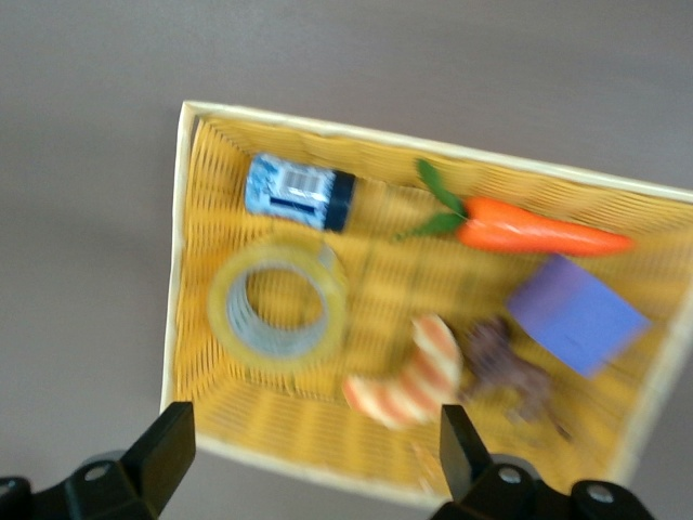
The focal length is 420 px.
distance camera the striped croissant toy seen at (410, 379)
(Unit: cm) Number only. 36.1
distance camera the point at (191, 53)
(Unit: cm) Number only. 33.4
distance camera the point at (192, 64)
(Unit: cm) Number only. 33.6
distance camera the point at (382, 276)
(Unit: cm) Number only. 36.8
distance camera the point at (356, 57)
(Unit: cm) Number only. 32.7
